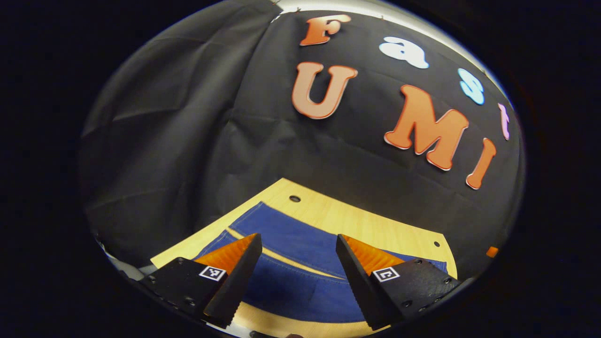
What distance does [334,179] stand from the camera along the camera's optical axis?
80.0 centimetres

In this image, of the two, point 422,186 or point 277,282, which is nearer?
point 277,282

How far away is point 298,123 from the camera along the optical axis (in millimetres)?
736

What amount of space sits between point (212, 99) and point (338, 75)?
2.092 feet

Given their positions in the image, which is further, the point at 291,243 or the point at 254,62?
the point at 254,62

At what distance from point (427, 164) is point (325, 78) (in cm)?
65.9

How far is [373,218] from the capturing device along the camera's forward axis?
754mm

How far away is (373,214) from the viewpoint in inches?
31.45

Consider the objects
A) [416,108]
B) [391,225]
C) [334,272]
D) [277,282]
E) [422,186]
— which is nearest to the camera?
[277,282]

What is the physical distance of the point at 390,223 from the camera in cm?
73.3

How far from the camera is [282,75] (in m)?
0.636

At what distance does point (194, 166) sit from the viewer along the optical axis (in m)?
0.703

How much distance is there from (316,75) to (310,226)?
0.766 metres

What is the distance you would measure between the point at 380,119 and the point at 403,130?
113 millimetres

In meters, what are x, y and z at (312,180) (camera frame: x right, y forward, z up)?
(0.067, 0.867, -0.062)

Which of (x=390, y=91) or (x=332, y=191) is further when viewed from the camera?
(x=332, y=191)

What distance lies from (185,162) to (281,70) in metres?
0.759

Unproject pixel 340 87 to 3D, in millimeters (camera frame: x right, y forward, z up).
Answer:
(175, 550, 420)

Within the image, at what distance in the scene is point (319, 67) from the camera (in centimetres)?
54.9

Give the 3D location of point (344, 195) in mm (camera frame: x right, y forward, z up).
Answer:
(251, 823, -155)

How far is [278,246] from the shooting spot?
0.415 m

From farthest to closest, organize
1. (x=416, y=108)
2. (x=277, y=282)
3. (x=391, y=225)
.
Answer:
(x=391, y=225) → (x=416, y=108) → (x=277, y=282)

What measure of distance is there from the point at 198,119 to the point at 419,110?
1.030 m
